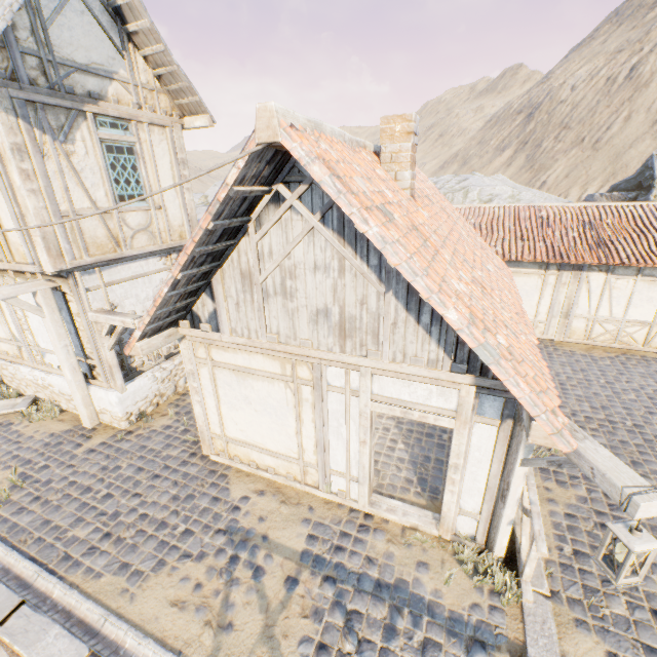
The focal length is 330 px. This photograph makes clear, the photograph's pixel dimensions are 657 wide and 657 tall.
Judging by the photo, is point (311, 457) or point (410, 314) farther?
point (311, 457)

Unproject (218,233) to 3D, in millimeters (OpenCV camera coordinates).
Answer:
(-1403, -1207, 4176)

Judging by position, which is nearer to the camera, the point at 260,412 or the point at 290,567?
the point at 290,567

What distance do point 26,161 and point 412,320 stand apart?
282 inches

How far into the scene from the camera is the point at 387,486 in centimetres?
637

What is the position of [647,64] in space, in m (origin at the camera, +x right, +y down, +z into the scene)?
(39.09, -32.41, 40.28)

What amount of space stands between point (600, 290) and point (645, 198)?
12.4 metres

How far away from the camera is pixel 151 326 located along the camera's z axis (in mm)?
5027

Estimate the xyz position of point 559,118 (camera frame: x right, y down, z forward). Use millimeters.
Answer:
(33098, -30016, 46969)

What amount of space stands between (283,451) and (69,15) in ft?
29.9

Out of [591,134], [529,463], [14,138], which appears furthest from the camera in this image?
[591,134]

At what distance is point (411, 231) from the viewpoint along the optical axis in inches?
154

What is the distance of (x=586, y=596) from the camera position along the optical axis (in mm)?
4578

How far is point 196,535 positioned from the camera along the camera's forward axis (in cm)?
556

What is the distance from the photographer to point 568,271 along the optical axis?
11.2 meters

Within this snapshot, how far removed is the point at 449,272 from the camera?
4.02 m

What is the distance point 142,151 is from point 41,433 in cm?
725

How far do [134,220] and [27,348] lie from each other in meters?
4.86

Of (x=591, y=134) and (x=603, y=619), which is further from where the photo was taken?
(x=591, y=134)

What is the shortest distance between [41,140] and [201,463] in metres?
6.83

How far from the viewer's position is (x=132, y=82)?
24.2ft

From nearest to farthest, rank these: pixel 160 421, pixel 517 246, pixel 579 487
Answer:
pixel 579 487
pixel 160 421
pixel 517 246

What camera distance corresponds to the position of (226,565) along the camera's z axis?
510cm
